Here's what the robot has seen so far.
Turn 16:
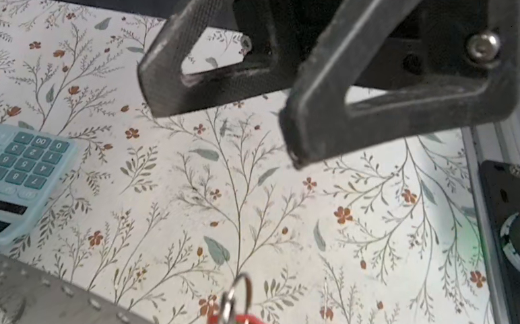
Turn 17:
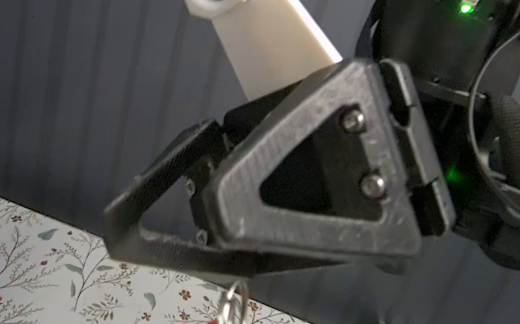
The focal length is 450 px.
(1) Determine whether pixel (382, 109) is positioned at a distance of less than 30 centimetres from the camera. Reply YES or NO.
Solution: YES
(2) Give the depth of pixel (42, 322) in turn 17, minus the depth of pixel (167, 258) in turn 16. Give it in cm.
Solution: 7.8 centimetres
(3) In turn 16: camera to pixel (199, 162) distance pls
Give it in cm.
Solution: 50.8 centimetres
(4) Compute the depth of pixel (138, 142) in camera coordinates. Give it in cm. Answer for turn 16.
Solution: 51.5 centimetres
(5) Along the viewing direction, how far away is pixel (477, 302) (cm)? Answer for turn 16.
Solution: 45.4 centimetres
